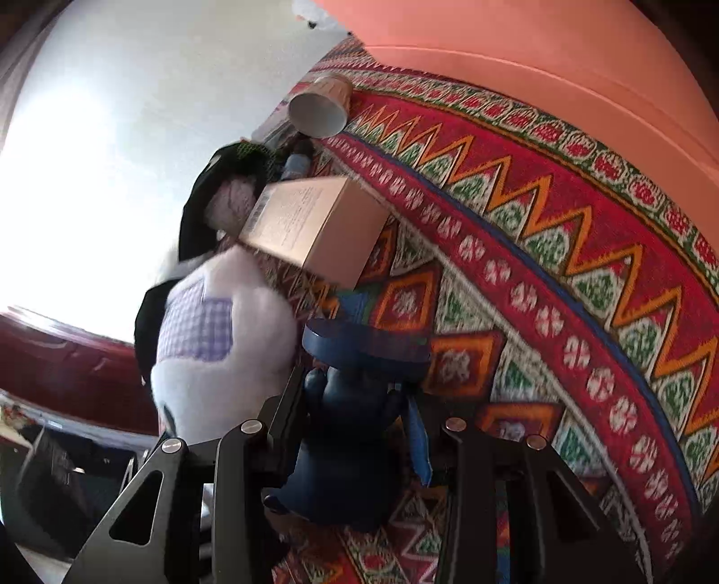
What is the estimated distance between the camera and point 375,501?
0.10m

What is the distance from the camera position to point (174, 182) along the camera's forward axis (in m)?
0.54

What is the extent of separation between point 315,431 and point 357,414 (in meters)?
0.02

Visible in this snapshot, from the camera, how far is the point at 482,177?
0.12 meters

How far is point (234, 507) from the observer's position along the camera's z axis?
0.05 meters

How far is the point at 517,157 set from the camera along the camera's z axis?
10.6cm

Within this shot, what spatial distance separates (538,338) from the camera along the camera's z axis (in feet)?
0.28

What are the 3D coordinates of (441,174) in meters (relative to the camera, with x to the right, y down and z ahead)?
(0.050, -0.074, 0.137)

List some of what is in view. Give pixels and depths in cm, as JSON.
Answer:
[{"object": "red patterned cloth", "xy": [562, 252], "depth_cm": 8.5}]

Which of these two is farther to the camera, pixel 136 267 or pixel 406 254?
pixel 136 267

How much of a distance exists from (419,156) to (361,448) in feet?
0.54

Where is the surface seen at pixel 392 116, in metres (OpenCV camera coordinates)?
(0.031, -0.154, 0.184)

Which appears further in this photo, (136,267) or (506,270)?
(136,267)

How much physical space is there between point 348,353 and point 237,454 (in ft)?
0.16

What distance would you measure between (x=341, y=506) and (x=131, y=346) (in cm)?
109.9

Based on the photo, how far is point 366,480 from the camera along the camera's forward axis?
0.10 m

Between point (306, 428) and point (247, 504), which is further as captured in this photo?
point (306, 428)

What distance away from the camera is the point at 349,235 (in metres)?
0.15
